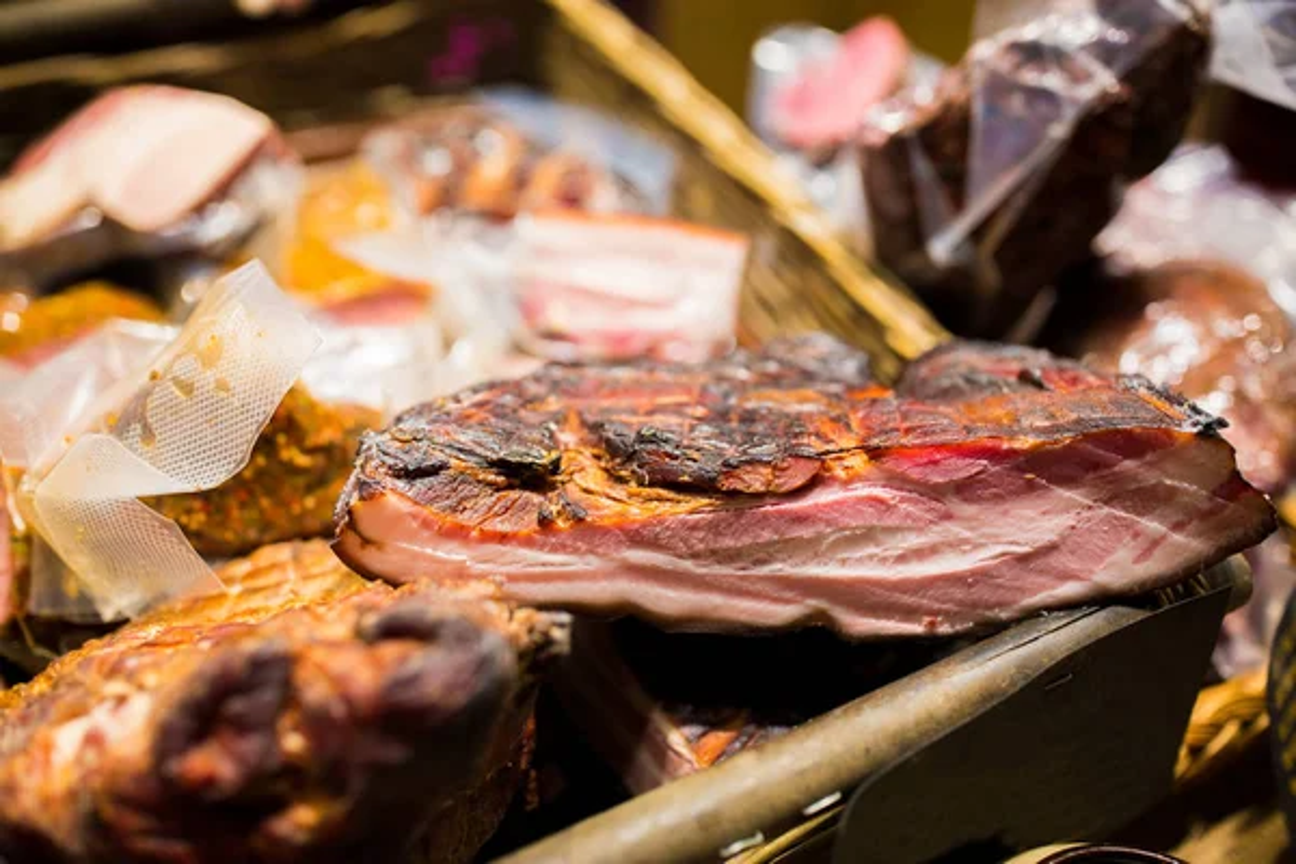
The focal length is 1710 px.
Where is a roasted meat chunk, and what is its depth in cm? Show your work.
Location: (802, 487)
Edge pixels: (342, 500), (1249, 487)
Apparent span = √((1249 - 342)² + (500 - 487)²) = 907 px
Real span ≈ 23.5 cm
Depth = focal length × real span / apparent span = 1710 × 23.5 / 907 = 44.3 cm
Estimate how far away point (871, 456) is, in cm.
44.2
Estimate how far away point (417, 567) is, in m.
0.426
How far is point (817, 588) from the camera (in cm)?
44.1
